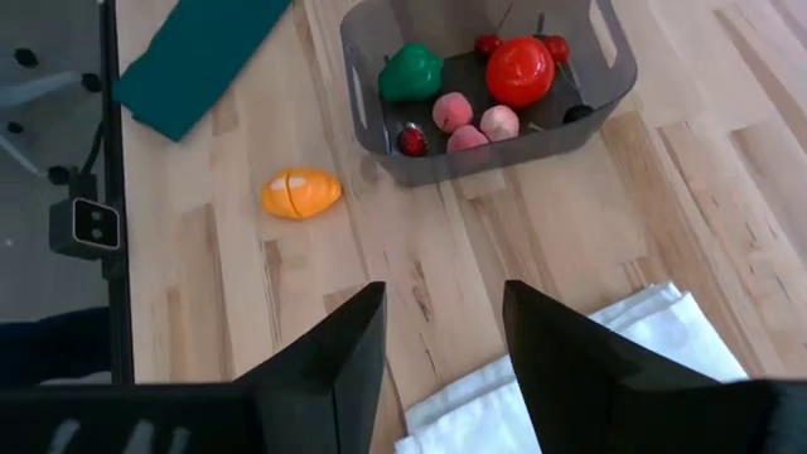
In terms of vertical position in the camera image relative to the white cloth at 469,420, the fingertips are further up.
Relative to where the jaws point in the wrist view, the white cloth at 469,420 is 0.172 m down.
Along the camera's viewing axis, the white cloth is 0.288 m out.
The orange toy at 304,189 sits 0.261 m from the gripper's fingertips.
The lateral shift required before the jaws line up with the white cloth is 0.030 m to the right.
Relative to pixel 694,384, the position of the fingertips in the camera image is higher.
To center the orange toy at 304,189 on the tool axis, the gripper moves 0.102 m to the left and 0.034 m down.
